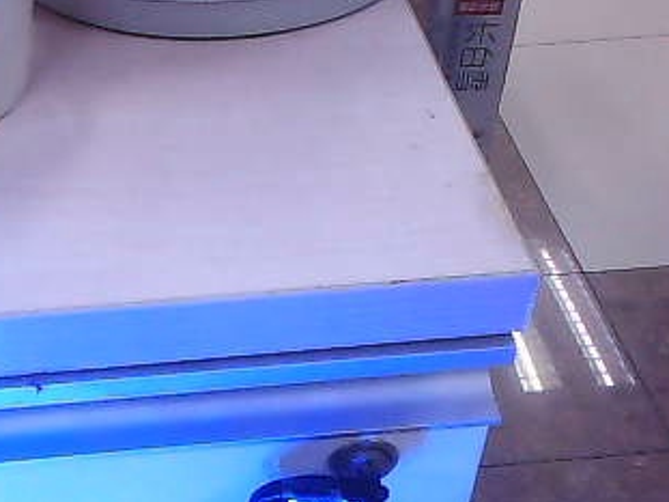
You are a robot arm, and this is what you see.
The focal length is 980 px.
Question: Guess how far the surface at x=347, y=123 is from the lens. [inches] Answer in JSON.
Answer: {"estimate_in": 13.4}

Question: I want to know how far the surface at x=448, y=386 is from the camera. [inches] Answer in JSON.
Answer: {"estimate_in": 12.7}

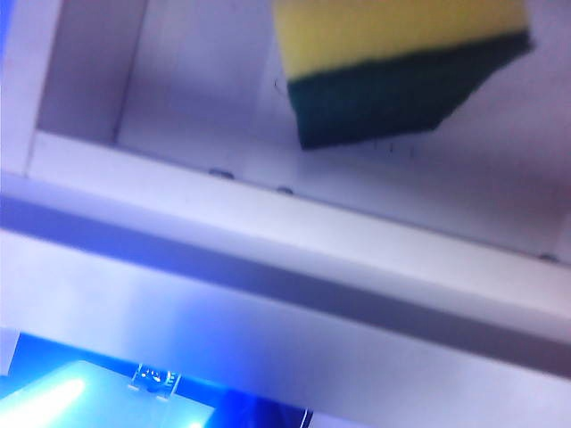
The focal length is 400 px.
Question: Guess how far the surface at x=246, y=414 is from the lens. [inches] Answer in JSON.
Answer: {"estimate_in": 3.3}

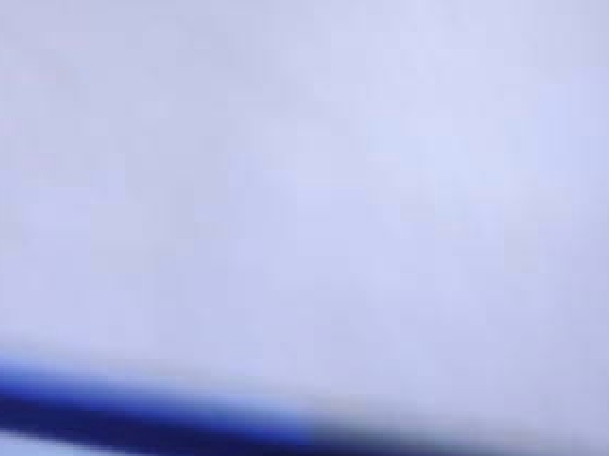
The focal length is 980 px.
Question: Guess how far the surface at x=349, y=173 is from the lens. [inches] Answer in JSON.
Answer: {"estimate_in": 2.9}

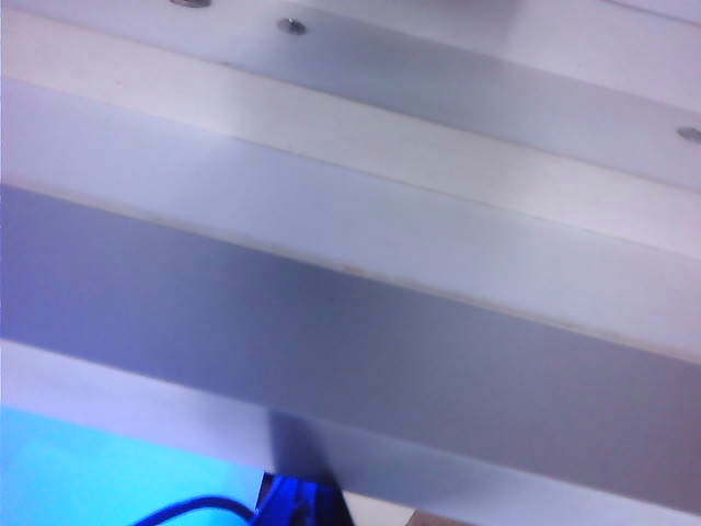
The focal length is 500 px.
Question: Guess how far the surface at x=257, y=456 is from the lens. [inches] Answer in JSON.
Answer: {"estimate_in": 3.7}

